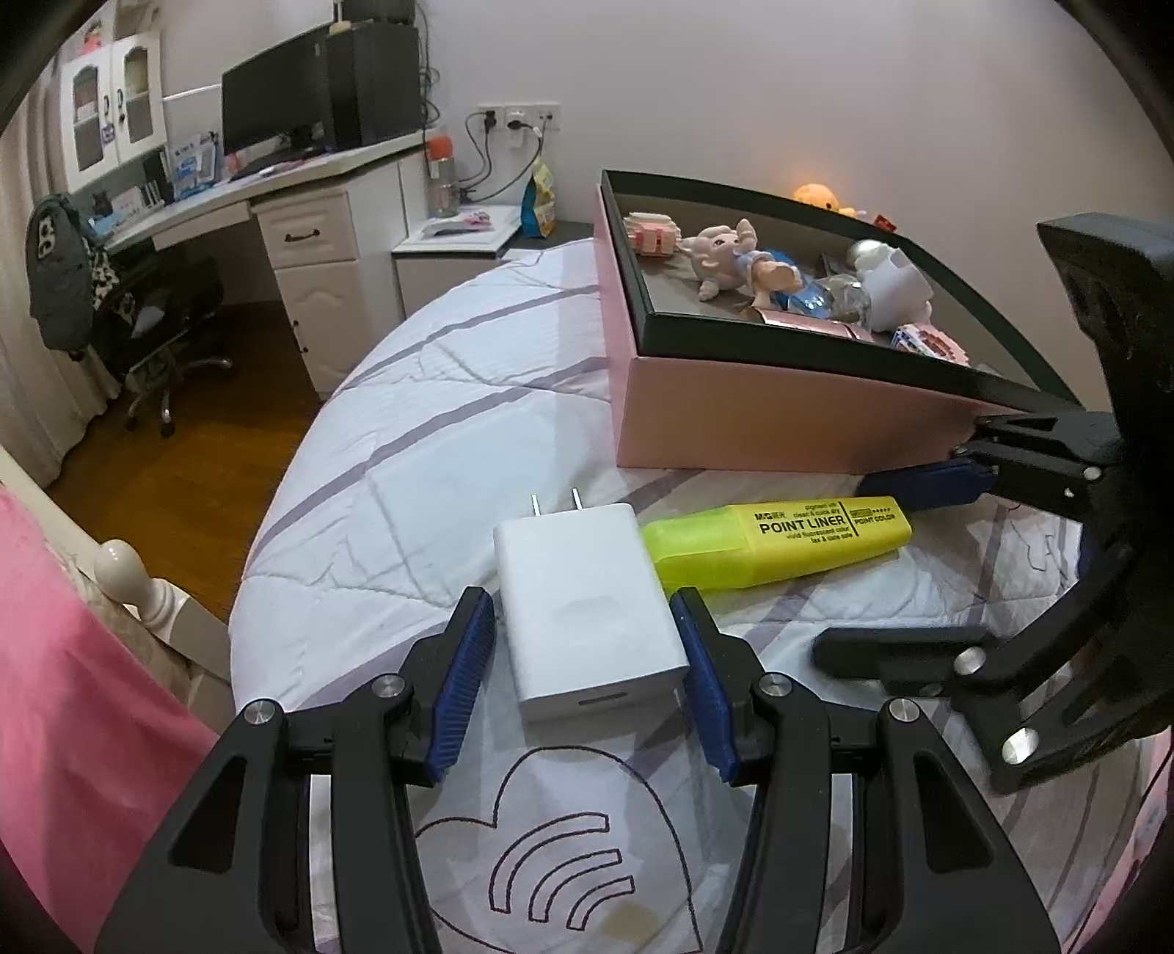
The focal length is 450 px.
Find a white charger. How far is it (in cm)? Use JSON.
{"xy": [593, 641], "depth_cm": 9.5}
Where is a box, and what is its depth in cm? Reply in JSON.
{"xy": [715, 389], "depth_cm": 13.0}
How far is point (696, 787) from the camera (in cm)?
8.8
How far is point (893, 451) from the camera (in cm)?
15.0
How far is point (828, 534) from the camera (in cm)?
12.4
